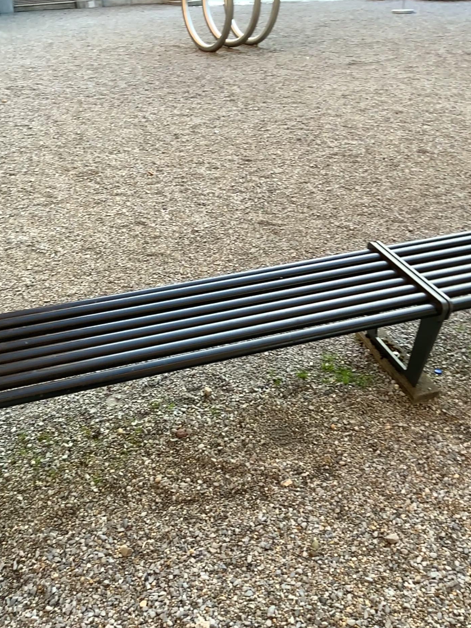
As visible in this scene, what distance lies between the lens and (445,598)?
152cm

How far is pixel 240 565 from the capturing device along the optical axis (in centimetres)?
161

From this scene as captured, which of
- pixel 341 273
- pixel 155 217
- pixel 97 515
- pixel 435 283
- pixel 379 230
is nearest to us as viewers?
pixel 97 515

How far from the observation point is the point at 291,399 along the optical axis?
87.8 inches

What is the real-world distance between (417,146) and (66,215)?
3246mm

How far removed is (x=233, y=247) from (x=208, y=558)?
213cm

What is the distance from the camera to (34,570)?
1624 millimetres

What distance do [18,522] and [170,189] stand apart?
302cm

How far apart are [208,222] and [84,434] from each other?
2.02m

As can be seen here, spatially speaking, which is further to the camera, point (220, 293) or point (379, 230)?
point (379, 230)

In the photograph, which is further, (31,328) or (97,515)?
(31,328)

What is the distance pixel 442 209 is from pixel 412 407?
83.5 inches

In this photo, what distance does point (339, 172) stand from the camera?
4.48m

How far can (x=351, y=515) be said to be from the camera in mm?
1748

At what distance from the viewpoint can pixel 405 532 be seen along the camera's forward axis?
5.55 feet

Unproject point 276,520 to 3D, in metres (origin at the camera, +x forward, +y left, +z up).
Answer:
(1.74, -0.13, -0.67)

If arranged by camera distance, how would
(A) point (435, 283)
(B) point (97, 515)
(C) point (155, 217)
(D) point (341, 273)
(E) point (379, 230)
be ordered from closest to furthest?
1. (B) point (97, 515)
2. (A) point (435, 283)
3. (D) point (341, 273)
4. (E) point (379, 230)
5. (C) point (155, 217)

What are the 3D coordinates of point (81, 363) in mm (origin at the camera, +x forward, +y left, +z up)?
(1685, 485, -158)

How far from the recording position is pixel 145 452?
2.00 m

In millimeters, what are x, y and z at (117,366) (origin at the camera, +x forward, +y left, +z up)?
(1689, 375, -166)

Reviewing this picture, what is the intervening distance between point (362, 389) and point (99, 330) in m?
1.13

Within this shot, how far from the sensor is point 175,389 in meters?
2.28

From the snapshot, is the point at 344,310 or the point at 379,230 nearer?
the point at 344,310
